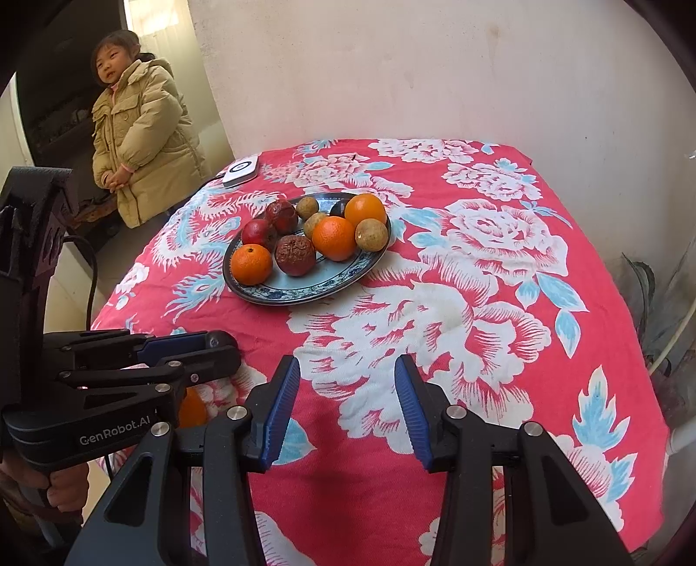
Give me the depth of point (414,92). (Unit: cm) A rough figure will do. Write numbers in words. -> thirty-four centimetres
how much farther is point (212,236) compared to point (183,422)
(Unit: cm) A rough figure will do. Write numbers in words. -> seventeen centimetres
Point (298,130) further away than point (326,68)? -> yes
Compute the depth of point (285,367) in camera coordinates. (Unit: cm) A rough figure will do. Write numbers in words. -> eleven centimetres
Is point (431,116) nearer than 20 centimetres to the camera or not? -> no
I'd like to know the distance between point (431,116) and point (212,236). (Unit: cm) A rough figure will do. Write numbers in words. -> thirty-nine centimetres
